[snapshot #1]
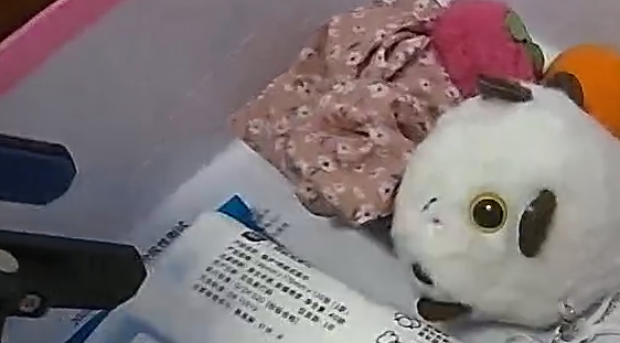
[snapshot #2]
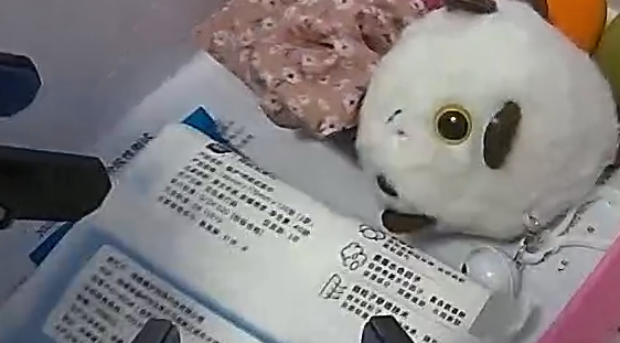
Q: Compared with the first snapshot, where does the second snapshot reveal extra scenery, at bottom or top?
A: bottom
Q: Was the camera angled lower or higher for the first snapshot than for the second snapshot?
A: higher
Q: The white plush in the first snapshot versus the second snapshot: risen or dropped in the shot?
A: dropped
